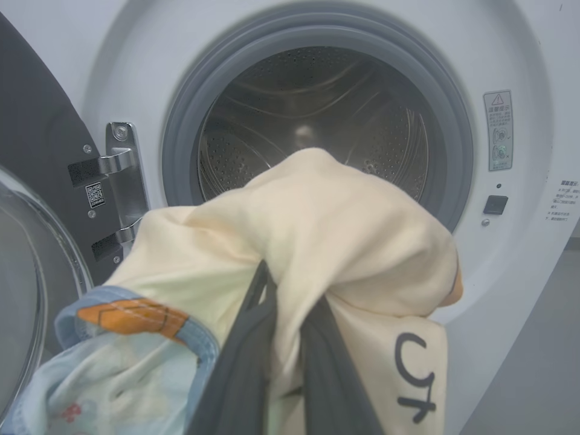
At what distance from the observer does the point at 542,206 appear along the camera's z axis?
303mm

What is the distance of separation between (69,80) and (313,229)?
287 mm

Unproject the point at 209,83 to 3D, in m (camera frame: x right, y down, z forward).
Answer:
(-0.074, -0.123, 0.267)

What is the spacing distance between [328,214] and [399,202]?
0.02m

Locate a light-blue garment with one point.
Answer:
(112, 375)

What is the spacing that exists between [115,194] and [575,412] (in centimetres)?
89.9

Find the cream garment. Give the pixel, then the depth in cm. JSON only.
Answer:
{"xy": [329, 229], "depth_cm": 8.3}

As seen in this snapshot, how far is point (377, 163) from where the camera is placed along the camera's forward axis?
0.65 meters

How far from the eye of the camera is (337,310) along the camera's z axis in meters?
0.09

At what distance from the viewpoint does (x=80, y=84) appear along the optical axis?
0.822 feet

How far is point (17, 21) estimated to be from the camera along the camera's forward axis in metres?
0.23

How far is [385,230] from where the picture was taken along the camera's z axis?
8.8 cm

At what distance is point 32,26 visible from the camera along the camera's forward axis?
0.752ft

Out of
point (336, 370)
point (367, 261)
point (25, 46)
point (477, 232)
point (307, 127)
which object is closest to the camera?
point (336, 370)

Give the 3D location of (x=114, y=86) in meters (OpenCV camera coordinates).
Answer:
(-0.163, -0.121, 0.267)

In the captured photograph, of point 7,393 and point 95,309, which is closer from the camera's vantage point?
point 95,309

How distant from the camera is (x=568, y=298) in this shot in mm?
887

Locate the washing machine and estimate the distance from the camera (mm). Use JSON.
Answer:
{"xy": [516, 260], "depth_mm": 333}

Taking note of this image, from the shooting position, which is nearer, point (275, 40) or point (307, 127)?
point (275, 40)

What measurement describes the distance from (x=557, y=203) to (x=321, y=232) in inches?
13.82

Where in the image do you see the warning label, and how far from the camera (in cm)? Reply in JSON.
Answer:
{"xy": [498, 129], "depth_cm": 28.6}
